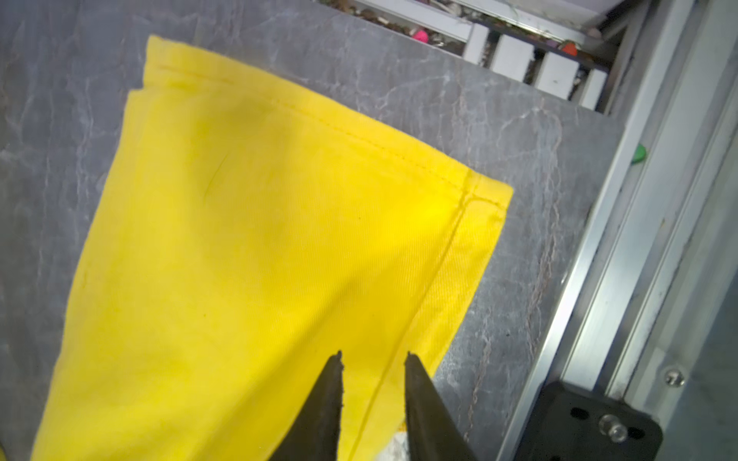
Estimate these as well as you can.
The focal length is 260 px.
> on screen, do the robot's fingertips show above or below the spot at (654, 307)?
below
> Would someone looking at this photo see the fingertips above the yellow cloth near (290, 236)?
no
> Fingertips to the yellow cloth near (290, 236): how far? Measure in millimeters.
79 millimeters
